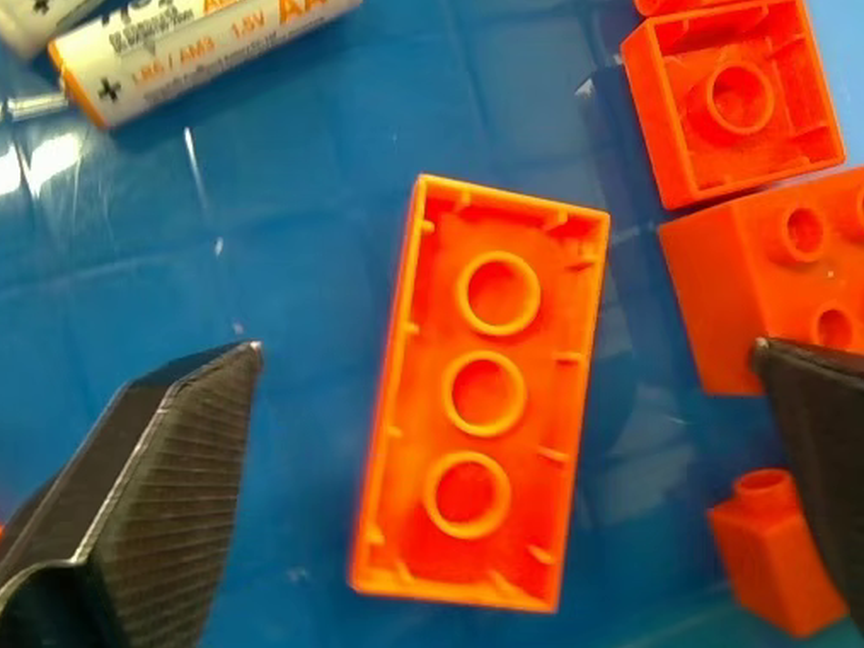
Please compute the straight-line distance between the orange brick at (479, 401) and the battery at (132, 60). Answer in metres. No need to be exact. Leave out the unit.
0.08
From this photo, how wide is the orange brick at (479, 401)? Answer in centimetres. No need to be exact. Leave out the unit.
3
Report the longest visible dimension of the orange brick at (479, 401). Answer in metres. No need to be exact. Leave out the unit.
0.07
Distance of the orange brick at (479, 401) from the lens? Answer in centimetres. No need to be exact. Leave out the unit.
11
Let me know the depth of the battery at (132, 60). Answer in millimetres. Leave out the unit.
110
